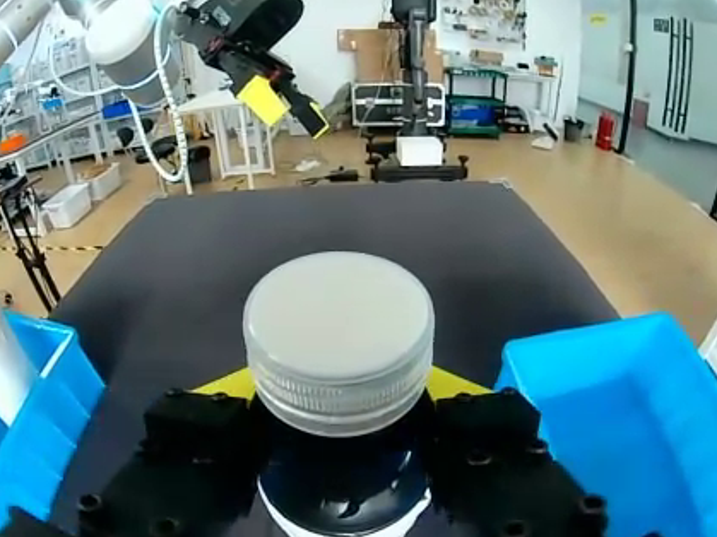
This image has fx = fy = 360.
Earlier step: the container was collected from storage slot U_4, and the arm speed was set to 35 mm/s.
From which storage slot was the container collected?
The container was collected from storage slot U_4.

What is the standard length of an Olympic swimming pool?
An Olympic swimming pool is 50 metres long.

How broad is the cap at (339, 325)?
1.5 inches

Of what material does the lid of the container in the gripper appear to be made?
Translucent, whitish plastic

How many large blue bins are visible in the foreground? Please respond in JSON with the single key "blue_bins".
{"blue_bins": 2}

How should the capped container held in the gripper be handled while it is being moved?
It should be kept upright and held firmly, without excessive squeezing, until it is set down.

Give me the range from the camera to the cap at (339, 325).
2.9 inches

